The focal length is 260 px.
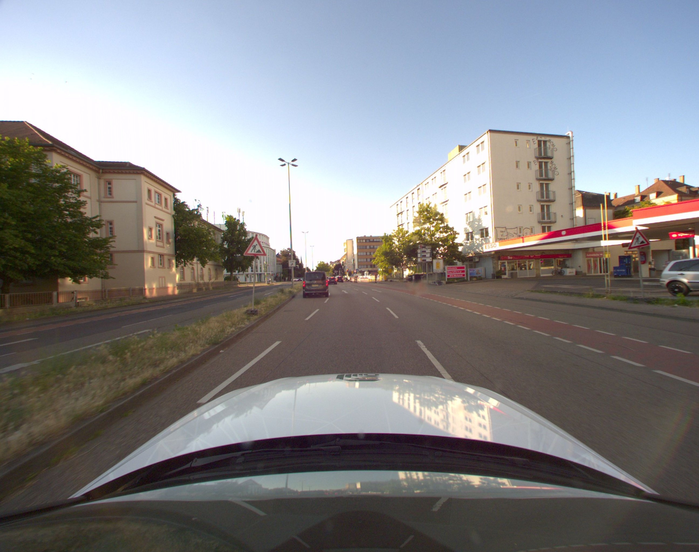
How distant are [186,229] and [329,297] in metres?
23.1

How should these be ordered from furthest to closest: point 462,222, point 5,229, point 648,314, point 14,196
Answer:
1. point 462,222
2. point 5,229
3. point 14,196
4. point 648,314

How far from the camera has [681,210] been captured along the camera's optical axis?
13.7 meters

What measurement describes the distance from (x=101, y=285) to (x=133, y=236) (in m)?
5.53

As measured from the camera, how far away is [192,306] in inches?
653

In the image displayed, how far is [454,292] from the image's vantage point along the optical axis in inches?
798

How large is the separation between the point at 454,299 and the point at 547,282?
14.0 meters

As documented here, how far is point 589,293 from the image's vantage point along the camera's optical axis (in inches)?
503

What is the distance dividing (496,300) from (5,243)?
25.0m

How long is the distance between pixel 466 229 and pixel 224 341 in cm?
3794

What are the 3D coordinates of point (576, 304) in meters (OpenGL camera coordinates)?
(9.65, -1.28, -11.38)

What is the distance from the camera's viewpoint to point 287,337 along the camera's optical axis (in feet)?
21.6

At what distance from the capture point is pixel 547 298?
13.4m

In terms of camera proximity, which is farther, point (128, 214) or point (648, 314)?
point (128, 214)

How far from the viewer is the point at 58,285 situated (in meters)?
21.4

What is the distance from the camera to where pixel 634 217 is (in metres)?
15.2

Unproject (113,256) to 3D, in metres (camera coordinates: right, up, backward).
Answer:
(-23.76, 1.76, -25.80)

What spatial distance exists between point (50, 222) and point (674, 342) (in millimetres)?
28262

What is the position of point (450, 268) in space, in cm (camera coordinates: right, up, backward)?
(1150, 73, -3136)

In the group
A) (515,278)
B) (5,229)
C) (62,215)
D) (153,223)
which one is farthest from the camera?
(515,278)

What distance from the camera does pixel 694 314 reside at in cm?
777

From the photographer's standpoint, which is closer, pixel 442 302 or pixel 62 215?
pixel 442 302

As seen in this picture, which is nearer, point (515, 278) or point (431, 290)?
point (431, 290)
